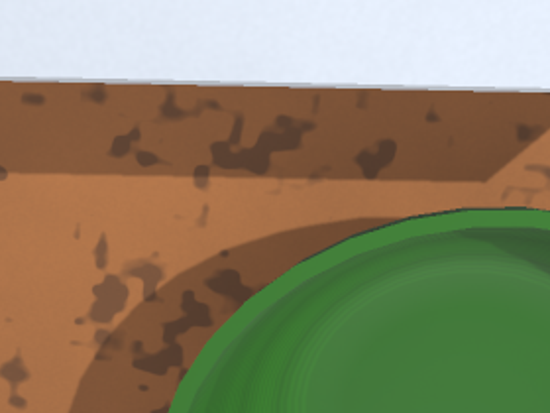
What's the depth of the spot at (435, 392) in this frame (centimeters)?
23.9 cm
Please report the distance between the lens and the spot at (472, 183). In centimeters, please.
22.3 cm
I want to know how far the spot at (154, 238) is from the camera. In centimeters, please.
22.9 cm
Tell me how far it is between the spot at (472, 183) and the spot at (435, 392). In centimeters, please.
4.2 cm
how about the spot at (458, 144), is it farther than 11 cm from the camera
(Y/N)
Y
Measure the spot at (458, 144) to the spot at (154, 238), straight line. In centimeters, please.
5.6 cm
